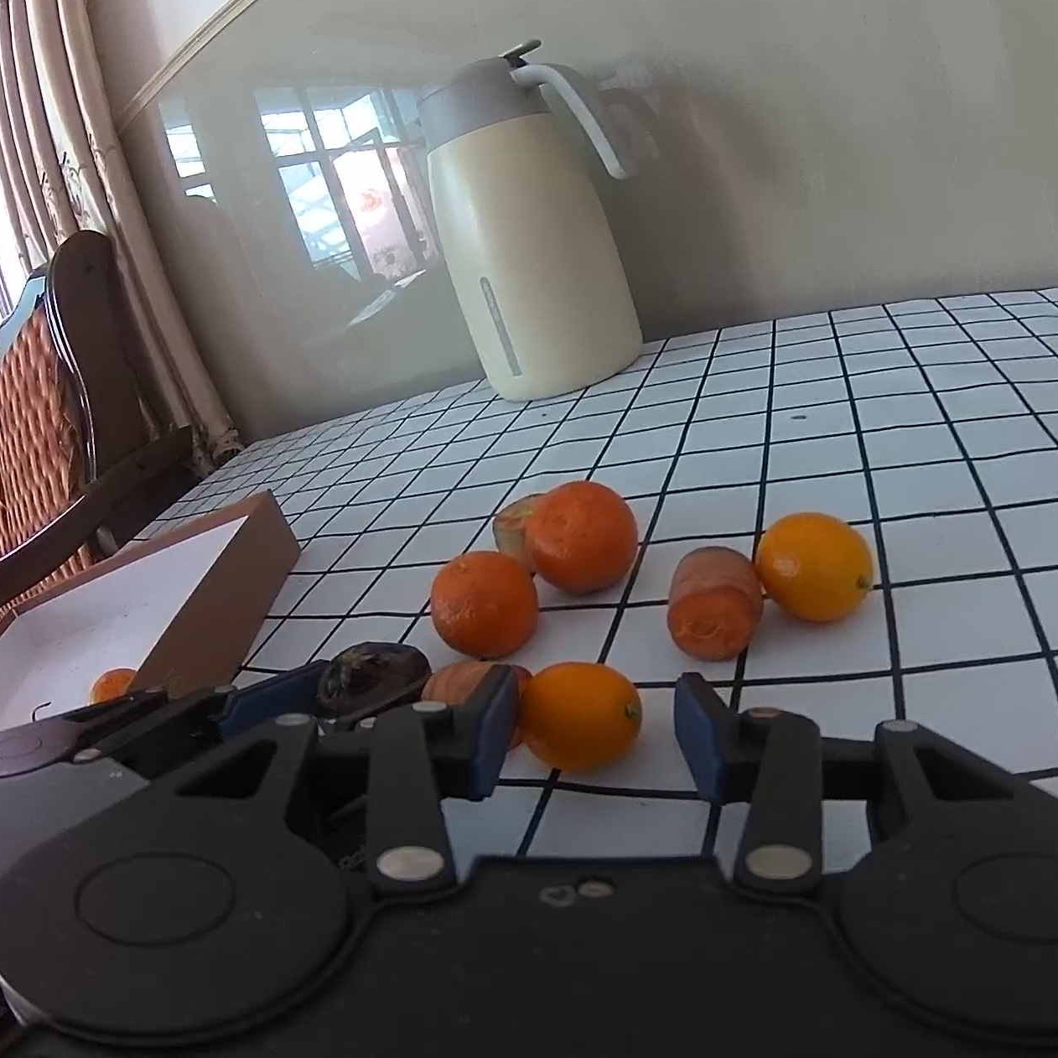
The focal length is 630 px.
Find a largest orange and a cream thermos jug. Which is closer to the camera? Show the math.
Largest orange: at (581, 533), depth: about 22.3 cm
Cream thermos jug: at (526, 238), depth: about 40.9 cm
Compare the depths: 22.3 < 40.9
Answer: largest orange
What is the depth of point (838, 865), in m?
0.11
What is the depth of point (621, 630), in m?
0.22
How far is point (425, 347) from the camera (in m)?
0.63
